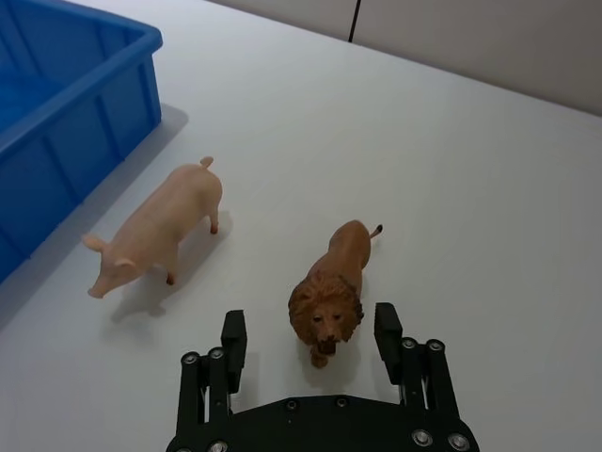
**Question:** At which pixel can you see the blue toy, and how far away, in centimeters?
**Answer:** Not found.

**Question:** Is it point <256, 430> or point <142, 439> that's farther from the camera?
**Answer:** point <142, 439>

**Question:** At what distance from the camera does point <583, 352> appear? Give it in centimeters. No need to be exact. Leave out the unit.
**Answer:** 22

**Question:** Depth reading at the box? Give it in centimeters. No need to be exact. Leave out the unit.
**Answer:** 22

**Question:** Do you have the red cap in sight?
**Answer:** No.

**Question:** Find the lion. Give the pixel, then the depth in centimeters.
**Answer:** <340, 268>, 17 cm

**Question:** Locate a pig and estimate the distance from the camera (centimeters).
**Answer:** <161, 231>, 19 cm

